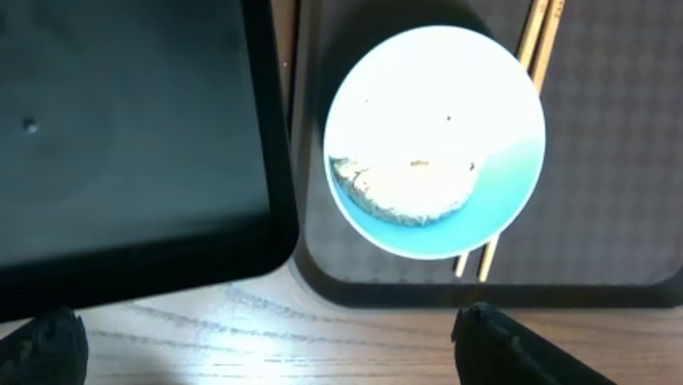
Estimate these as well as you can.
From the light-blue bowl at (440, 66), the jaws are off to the left as seen in the photo.
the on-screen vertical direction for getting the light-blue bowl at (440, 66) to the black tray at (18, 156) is down
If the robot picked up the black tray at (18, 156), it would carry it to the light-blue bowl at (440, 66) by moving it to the right in the frame.
